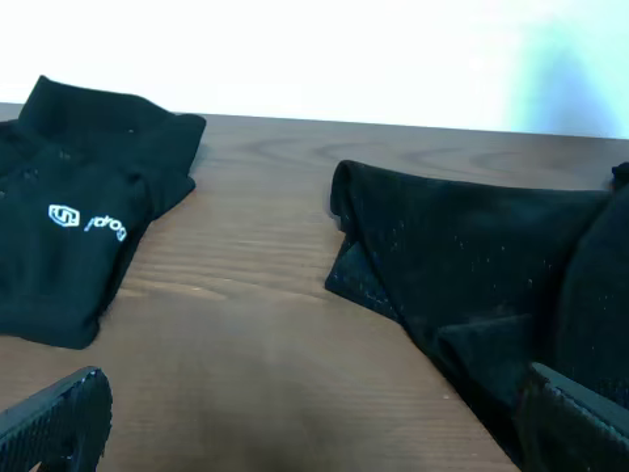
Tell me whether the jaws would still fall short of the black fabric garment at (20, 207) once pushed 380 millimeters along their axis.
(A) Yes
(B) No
(B) No
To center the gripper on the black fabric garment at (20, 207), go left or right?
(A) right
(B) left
(B) left
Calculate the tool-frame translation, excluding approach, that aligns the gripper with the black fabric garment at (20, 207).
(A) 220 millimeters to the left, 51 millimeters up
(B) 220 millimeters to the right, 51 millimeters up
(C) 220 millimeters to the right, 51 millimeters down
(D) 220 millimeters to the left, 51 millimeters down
(D) 220 millimeters to the left, 51 millimeters down
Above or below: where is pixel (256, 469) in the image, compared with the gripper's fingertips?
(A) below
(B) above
(A) below
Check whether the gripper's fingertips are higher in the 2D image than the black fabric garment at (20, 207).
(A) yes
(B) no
(B) no
